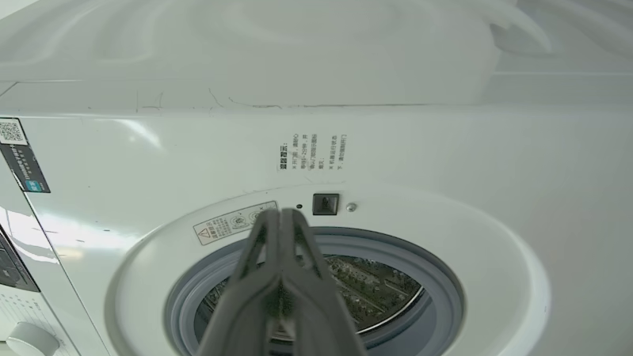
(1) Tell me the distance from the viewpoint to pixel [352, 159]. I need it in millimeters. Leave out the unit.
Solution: 288
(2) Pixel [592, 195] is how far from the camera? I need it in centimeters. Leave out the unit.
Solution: 32.9
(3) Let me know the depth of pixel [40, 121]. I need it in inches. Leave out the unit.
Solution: 9.8
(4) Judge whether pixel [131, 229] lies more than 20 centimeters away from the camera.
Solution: yes
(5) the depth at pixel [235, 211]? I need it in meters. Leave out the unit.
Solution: 0.333
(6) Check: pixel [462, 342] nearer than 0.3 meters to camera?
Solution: no
